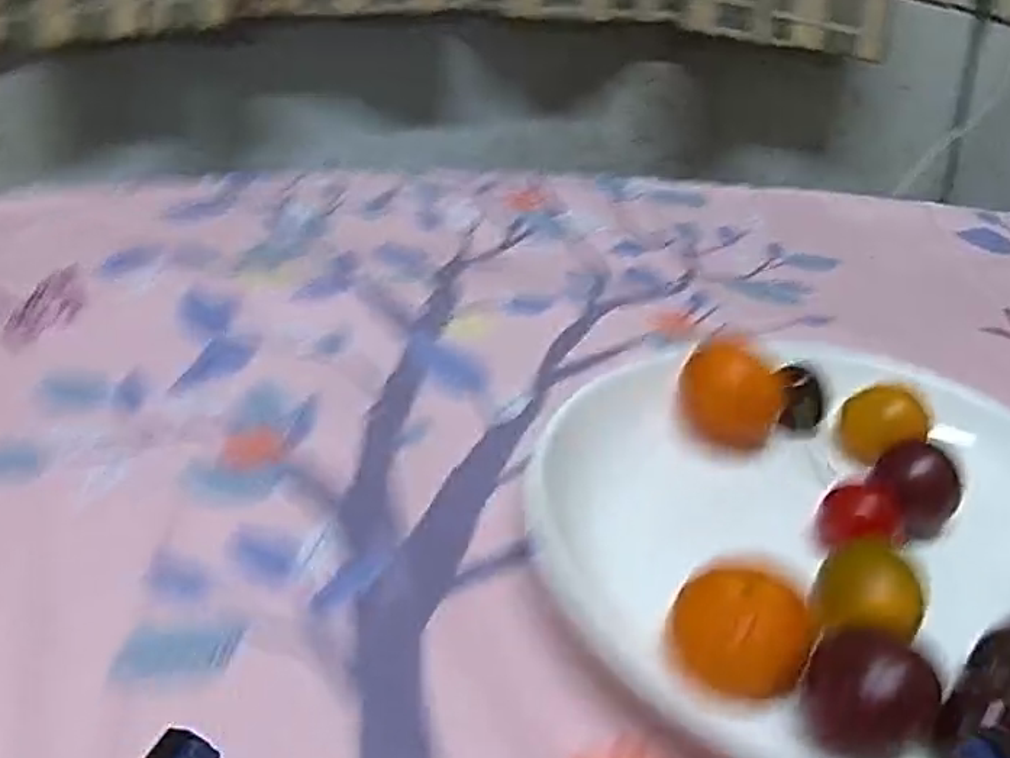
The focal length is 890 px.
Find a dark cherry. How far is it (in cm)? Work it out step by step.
Location: (865, 700)
Opposite edges: (849, 757), (889, 637)
Apparent size = √((889 - 849)² + (757 - 637)²) = 126 px
True size ≈ 3.4 cm
Depth = focal length · true size / apparent size = 890 · 3.4 / 126 = 24.0 cm
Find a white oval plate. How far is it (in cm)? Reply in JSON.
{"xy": [632, 503], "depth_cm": 33.4}
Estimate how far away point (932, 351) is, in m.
0.492
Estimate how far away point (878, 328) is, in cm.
50.5
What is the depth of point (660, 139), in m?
1.078
